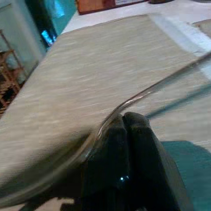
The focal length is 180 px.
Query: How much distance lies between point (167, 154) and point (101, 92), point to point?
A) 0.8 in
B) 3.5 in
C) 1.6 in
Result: B
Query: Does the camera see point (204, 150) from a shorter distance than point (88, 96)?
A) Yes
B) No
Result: A
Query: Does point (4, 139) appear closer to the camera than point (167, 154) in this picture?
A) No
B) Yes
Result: A
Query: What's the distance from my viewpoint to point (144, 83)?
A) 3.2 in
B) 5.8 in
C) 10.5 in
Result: B
